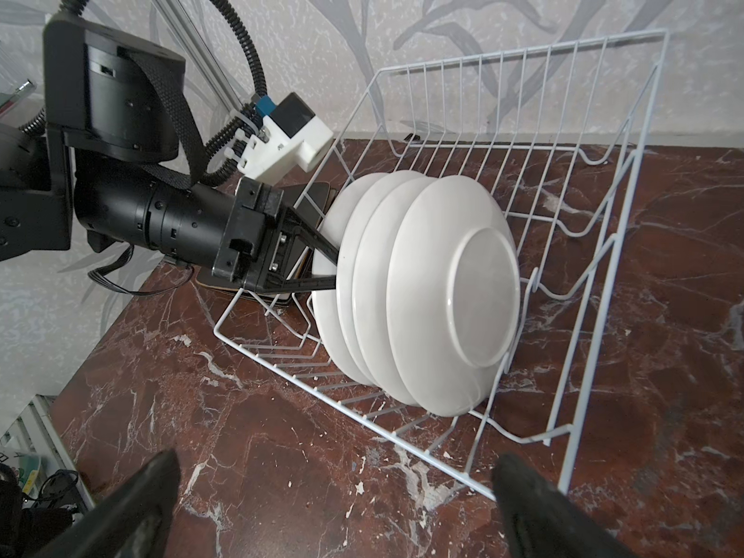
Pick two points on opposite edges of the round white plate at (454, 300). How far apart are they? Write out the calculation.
True size ~ 19.0 cm
Edges: (453, 176), (453, 415)
Size in the image = 415 - 176 = 239 px
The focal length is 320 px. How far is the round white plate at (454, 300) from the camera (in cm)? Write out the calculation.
Distance from the camera = focal length * true size / size in the image = 320 * 19.0 / 239 = 25.4 cm
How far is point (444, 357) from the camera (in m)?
0.249
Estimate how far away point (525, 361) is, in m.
0.328
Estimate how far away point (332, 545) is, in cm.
31.5
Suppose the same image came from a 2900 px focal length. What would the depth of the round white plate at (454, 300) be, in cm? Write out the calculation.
Distance from the camera = focal length * true size / size in the image = 2900 * 19.0 / 239 = 230.5 cm
